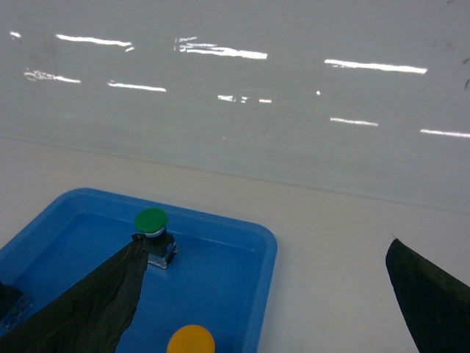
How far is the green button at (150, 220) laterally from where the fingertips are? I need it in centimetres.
Measured sideways from the fingers, the position of the green button at (150, 220) is 12 centimeters to the left.
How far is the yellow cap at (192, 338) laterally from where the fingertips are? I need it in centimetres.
Measured sideways from the fingers, the position of the yellow cap at (192, 338) is 5 centimeters to the left.
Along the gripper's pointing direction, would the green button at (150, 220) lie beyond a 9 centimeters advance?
Yes
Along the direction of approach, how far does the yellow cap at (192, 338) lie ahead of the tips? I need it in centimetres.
Counting only the direction the gripper points, the yellow cap at (192, 338) is ahead of the jaw tips by 7 centimeters.
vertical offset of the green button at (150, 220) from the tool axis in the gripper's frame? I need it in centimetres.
The gripper's vertical error to the green button at (150, 220), expressed in its own frame, is 14 centimeters down.
